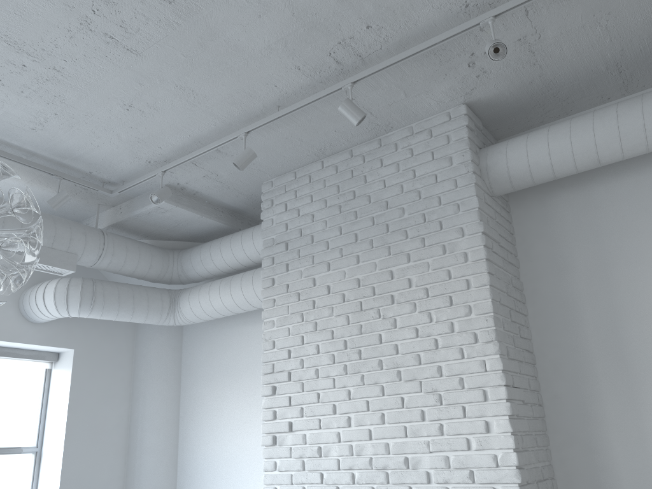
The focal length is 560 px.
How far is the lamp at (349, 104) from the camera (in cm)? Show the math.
Edges: (342, 86), (358, 124)
Physical size ≈ 22.3 cm
Apparent size = √((358 - 342)² + (124 - 86)²) = 41 px
Depth = focal length · physical size / apparent size = 560 · 22.3 / 41 = 304.6 cm
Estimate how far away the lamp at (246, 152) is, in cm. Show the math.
Edges: (248, 132), (236, 167)
Physical size ≈ 22.8 cm
Apparent size = √((248 - 236)² + (167 - 132)²) = 37 px
Depth = focal length · physical size / apparent size = 560 · 22.8 / 37 = 345.1 cm
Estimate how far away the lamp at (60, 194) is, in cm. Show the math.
Edges: (62, 178), (49, 204)
Physical size ≈ 20.6 cm
Apparent size = √((62 - 49)² + (204 - 178)²) = 29 px
Depth = focal length · physical size / apparent size = 560 · 20.6 / 29 = 397.8 cm
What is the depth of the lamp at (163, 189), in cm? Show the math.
Edges: (165, 172), (150, 202)
Physical size ≈ 23.0 cm
Apparent size = √((165 - 150)² + (202 - 172)²) = 34 px
Depth = focal length · physical size / apparent size = 560 · 23.0 / 34 = 378.8 cm
